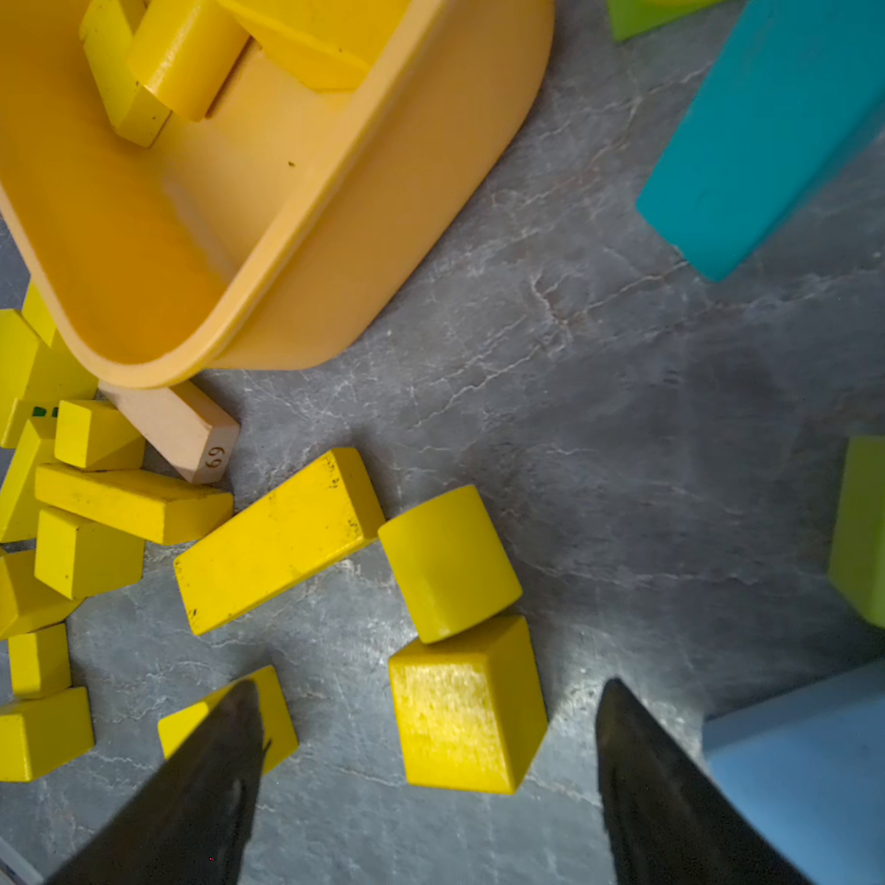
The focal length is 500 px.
If the picture were rotated 90 degrees clockwise, would the yellow cube seen at (29, 735) appear below or above the yellow block seen at (318, 518)?
A. above
B. below
Answer:
A
If this photo were printed on thin paper and viewed from the printed side, on which side would the smooth yellow cylinder seen at (191, 41) be: right or left?
A. left
B. right
Answer:
A
Going left to right through the image, is the plain tan wooden block seen at (176, 416) the first of the yellow cube seen at (29, 735) and the plain tan wooden block seen at (176, 416) you would count?
A. no
B. yes
Answer:
A
Hauling the yellow block seen at (318, 518) over to the plain tan wooden block seen at (176, 416), which side of the yellow block seen at (318, 518) is the leading side, left or right?
A. right
B. left
Answer:
B
